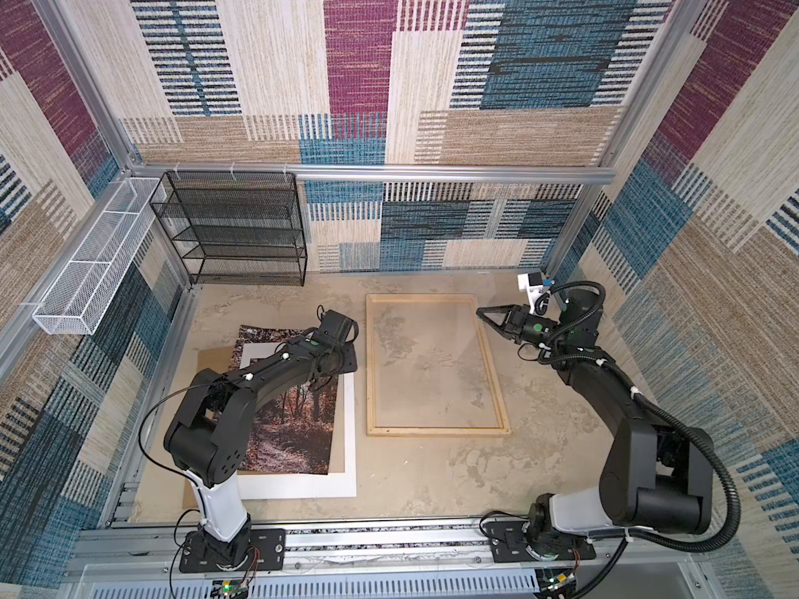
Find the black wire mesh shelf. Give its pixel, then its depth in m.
(229, 228), 1.127 m
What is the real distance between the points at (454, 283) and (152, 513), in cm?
100.0
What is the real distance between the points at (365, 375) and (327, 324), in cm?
27.9
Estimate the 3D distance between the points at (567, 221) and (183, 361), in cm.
117.8
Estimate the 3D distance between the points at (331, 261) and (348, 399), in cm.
48.0
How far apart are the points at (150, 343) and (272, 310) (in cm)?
34.6
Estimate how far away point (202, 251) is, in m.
1.158
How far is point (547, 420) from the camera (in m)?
0.926
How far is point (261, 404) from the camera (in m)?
0.558
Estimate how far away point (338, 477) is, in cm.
83.6
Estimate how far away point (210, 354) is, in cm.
104.4
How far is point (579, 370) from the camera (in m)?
0.625
